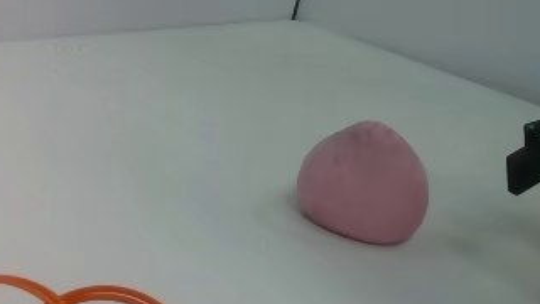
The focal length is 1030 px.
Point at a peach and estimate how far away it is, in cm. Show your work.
Location: (365, 183)
Opposite edges: (306, 157), (427, 205)
Apparent size = √((427 − 306)² + (205 − 157)²) = 130 px
Real size ≈ 6.3 cm
Depth = focal length × real size ÷ apparent size = 1030 × 6.3 ÷ 130 = 49.9 cm
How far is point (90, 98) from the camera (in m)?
0.579
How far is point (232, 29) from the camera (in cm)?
83.8
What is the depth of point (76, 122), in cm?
53.8
